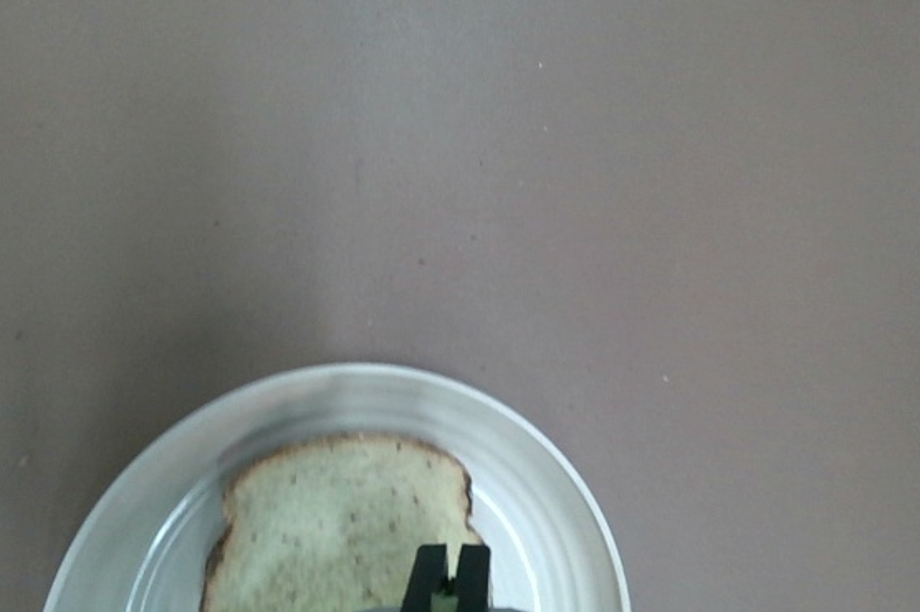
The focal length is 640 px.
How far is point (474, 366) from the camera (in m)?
0.272
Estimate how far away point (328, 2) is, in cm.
28.5
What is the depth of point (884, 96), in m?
0.350
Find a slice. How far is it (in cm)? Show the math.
Position in the image: (331, 516)
Opposite edges: (210, 555), (468, 513)
Span in pixels = sqrt((468 - 210)**2 + (555 - 513)**2) = 261 px
True span ~ 9.3 cm
Depth = focal length * true span / span in pixels = 640 * 9.3 / 261 = 22.8 cm
